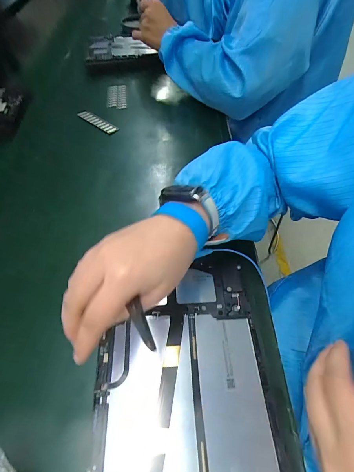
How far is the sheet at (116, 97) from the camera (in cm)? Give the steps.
Edge pixels: (119, 84), (119, 109)
Actual size: about 5.4 cm
Apparent size = 109 - 84 = 25 px
Focal length: about 270 px
Distance = focal length * actual size / apparent size = 270 * 5.4 / 25 = 58.3 cm
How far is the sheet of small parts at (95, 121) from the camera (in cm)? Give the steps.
Edge pixels: (80, 112), (115, 132)
Actual size: about 8.0 cm
Apparent size = sqrt((115 - 80)^2 + (132 - 112)^2) = 40 px
Distance = focal length * actual size / apparent size = 270 * 8.0 / 40 = 54.0 cm
